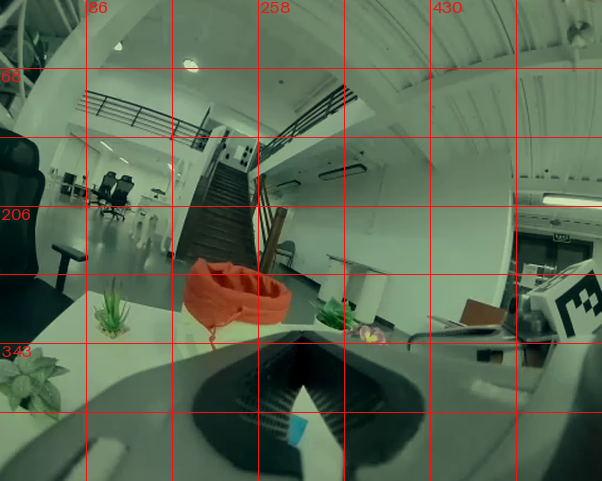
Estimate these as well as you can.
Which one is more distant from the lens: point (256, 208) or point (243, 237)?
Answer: point (256, 208)
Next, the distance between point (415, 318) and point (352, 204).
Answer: 2.12 m
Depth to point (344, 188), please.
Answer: 3.58 m
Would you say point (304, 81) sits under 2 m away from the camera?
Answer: no
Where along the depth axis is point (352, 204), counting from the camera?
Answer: 3.32 m
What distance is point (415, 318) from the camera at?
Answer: 2.03 m
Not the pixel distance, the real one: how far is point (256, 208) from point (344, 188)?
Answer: 2.15 m
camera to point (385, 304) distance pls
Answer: 2.40 m
